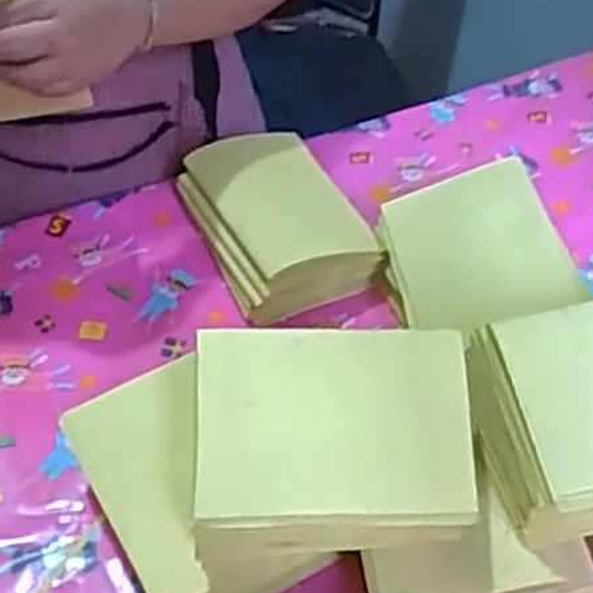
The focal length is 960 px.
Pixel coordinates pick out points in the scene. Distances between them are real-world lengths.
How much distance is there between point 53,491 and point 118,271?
21.8cm

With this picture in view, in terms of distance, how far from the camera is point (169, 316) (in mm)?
796

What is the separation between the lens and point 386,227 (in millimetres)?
781

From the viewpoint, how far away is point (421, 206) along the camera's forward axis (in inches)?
30.74

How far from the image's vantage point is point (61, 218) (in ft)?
2.819

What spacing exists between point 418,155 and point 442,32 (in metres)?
0.888

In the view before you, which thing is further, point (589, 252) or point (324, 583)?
point (589, 252)

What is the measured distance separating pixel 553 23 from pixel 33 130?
119.3cm

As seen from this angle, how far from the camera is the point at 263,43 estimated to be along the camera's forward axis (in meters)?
1.508

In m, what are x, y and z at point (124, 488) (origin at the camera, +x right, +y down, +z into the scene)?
(-0.115, 0.128, 0.626)

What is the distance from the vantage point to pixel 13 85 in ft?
2.189

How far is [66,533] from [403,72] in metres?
1.279

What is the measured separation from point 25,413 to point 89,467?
116 millimetres

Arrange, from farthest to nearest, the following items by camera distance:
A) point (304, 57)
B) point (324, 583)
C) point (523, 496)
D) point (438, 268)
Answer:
point (304, 57) > point (438, 268) > point (324, 583) > point (523, 496)

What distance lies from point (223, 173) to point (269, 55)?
75.4 centimetres

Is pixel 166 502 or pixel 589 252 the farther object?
pixel 589 252

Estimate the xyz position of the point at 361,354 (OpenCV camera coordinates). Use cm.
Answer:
(3.9, 3.6, 58.7)

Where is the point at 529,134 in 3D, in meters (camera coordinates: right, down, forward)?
(0.224, -0.156, 0.949)

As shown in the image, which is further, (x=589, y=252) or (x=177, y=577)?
(x=589, y=252)

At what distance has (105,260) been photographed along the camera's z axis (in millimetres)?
832

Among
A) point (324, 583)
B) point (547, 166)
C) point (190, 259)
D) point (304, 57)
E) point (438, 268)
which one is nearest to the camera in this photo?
point (324, 583)

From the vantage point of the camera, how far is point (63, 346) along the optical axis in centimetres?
77.2

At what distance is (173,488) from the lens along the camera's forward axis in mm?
620
